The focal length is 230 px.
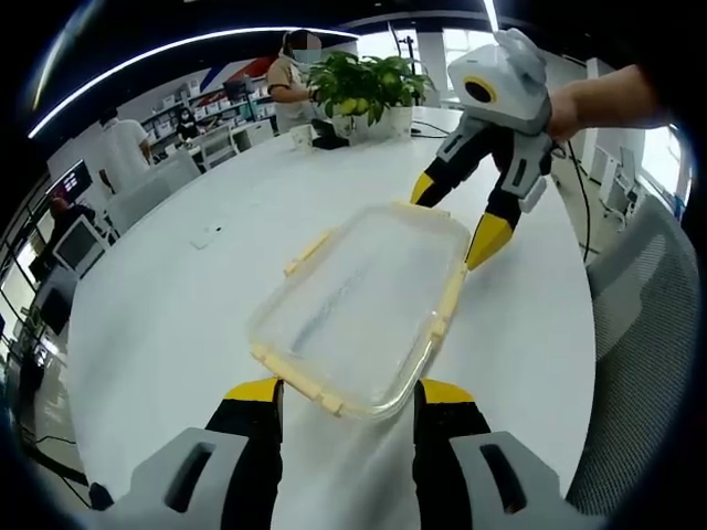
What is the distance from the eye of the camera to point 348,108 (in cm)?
52.9

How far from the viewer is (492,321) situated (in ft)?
0.62

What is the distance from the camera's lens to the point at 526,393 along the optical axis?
0.13 m

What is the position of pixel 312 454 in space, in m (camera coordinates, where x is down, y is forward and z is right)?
(0.132, 0.132, -0.027)

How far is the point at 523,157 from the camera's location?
12.5cm

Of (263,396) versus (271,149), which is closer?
(263,396)

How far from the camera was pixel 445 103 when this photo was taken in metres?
2.48

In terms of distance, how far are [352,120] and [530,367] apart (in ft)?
2.64

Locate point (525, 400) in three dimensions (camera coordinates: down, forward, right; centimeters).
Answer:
(10.5, 13.0, 14.5)

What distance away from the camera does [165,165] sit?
0.67m

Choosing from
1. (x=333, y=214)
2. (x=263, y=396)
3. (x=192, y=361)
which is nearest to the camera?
(x=263, y=396)

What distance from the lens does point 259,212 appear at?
39.6 centimetres

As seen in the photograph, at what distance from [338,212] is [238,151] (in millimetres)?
3120

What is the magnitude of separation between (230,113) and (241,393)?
5.78m

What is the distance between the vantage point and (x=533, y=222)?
0.29 meters

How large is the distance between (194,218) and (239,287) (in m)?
0.33

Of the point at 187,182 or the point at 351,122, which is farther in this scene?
the point at 187,182
